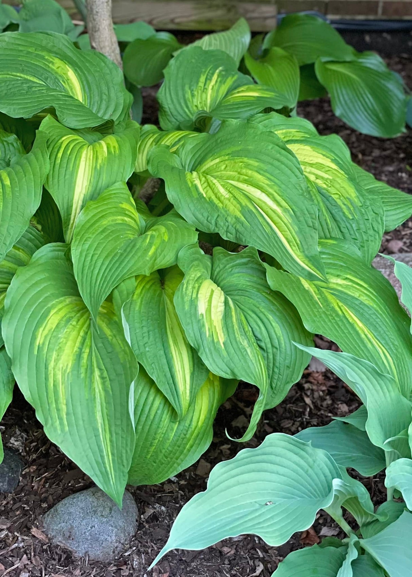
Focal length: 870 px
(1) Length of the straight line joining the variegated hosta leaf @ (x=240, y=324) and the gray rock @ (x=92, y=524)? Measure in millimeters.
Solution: around 330 millimeters
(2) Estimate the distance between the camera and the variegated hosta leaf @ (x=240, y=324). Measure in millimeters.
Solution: around 1136 millimeters
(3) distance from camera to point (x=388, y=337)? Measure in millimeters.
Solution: around 1159 millimeters
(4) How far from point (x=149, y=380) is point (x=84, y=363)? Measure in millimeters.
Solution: around 94 millimeters
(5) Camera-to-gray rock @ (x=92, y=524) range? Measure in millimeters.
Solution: around 1155 millimeters
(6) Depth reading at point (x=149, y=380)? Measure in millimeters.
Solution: around 1143 millimeters
